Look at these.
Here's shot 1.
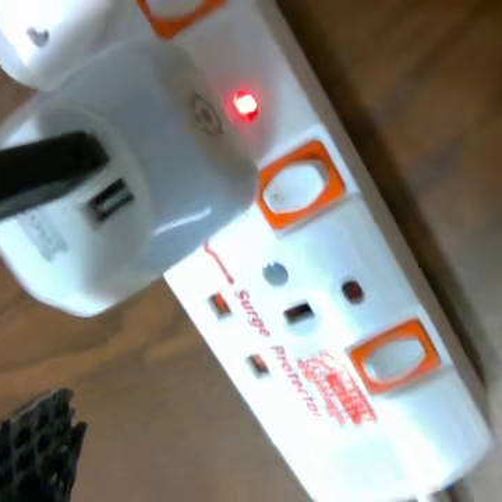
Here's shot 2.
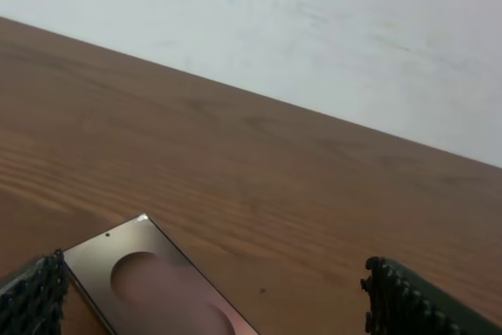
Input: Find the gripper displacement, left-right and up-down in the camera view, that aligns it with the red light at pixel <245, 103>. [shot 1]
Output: 0.9 cm to the left; 5.7 cm up.
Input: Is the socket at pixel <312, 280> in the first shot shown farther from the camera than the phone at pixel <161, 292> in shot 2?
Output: No.
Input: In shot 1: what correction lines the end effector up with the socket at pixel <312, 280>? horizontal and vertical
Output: 0.9 cm to the right; 1.1 cm up.
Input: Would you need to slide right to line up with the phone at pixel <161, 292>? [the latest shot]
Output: No.
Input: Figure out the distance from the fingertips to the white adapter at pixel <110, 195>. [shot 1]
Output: 5.7 cm.
